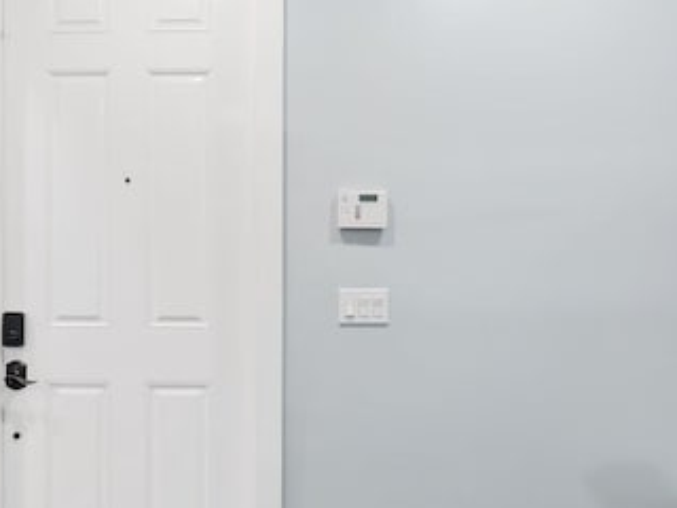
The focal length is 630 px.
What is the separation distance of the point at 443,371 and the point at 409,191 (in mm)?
588

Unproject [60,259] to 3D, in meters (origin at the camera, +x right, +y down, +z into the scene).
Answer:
(-0.93, 0.02, 2.00)

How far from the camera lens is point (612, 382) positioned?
2144 mm

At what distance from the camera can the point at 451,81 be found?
2089mm

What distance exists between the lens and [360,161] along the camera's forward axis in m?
2.05

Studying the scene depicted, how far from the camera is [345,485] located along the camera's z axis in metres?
2.03

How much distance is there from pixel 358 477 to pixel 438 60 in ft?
4.46

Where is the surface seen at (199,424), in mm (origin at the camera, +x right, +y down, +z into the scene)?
(-469, 569, 2050)

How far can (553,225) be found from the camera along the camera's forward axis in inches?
83.7

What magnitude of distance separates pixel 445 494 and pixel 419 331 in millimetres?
526

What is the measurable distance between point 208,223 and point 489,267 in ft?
3.03

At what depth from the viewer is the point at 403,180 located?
2.07 m

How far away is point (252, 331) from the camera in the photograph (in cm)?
203

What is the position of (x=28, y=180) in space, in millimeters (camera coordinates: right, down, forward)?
(-1043, -246, 1996)

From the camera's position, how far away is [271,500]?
1975 millimetres

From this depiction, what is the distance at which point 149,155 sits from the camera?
203cm

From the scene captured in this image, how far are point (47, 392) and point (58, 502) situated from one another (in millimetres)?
371

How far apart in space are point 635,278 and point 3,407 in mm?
2110
